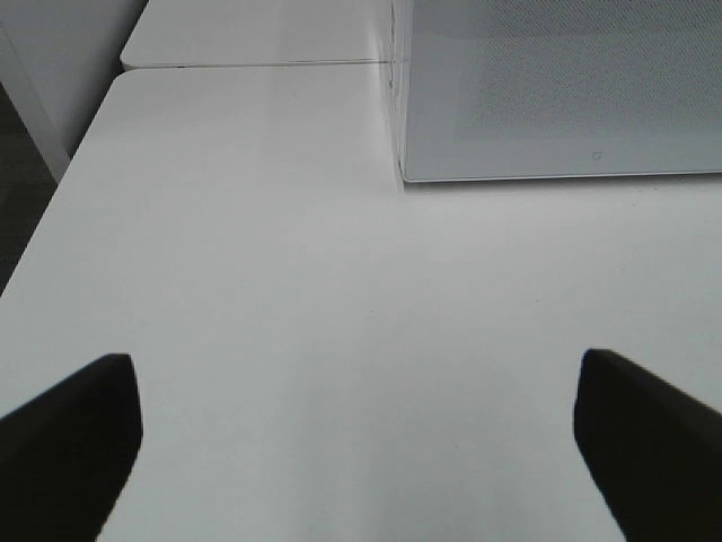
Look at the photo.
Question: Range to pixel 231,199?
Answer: About 47.6 centimeters.

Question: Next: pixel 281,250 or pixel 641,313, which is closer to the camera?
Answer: It's pixel 641,313.

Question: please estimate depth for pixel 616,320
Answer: Estimated at 37.3 centimeters.

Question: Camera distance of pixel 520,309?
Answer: It's 38.4 centimeters away.

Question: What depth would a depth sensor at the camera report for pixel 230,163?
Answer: I'd say 50.8 centimeters.

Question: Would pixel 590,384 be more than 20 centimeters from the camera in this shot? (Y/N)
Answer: N

